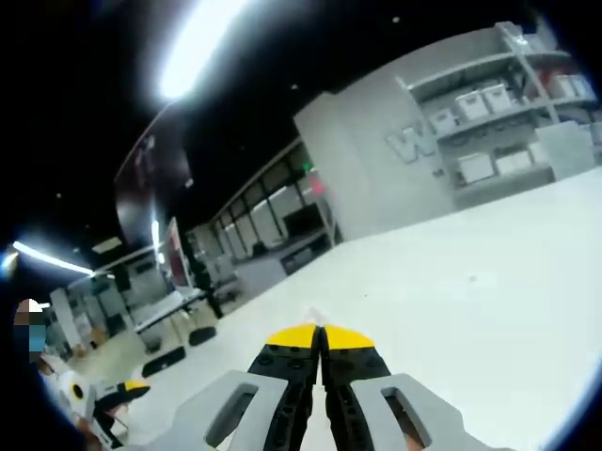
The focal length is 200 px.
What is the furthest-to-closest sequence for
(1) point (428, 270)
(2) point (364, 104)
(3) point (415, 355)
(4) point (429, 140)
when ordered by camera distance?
(2) point (364, 104) → (4) point (429, 140) → (1) point (428, 270) → (3) point (415, 355)

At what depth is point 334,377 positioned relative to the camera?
6.0 centimetres

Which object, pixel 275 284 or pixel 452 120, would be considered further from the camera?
pixel 275 284

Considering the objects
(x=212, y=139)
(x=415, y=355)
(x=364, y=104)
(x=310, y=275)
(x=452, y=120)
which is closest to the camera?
(x=415, y=355)

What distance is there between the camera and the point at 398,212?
250.5cm

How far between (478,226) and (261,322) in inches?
27.54

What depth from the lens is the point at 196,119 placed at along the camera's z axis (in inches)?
79.78

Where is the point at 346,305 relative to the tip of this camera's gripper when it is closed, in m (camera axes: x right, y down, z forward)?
(0.059, 0.104, 0.288)

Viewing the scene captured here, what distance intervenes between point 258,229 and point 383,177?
131.40 inches

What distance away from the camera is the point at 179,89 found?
1.262m

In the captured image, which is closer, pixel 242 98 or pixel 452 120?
pixel 452 120

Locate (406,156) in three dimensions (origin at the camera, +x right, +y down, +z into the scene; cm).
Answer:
(117.8, -98.6, 222.9)

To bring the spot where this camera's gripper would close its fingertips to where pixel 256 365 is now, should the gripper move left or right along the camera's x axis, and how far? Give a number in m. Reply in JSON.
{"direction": "left", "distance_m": 0.034}

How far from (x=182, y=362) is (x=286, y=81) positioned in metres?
2.926

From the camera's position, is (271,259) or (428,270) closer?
(428,270)

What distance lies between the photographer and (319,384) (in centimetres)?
21.1

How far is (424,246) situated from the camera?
0.550 meters

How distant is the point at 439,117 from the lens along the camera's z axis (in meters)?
1.463

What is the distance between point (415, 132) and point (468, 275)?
244.7 cm

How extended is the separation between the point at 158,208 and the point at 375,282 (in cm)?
71.5

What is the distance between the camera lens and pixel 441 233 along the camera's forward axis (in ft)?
1.904

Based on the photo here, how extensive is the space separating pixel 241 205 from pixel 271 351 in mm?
5249

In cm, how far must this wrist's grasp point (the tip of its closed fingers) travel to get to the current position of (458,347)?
18.7

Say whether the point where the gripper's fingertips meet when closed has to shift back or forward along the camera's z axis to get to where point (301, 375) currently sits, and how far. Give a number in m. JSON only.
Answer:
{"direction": "back", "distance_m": 0.067}

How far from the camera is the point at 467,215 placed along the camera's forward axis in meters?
0.623

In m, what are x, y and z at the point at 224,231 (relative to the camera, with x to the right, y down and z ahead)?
(-2.561, -0.050, 5.259)

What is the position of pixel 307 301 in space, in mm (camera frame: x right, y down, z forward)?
(-21, 187, 528)
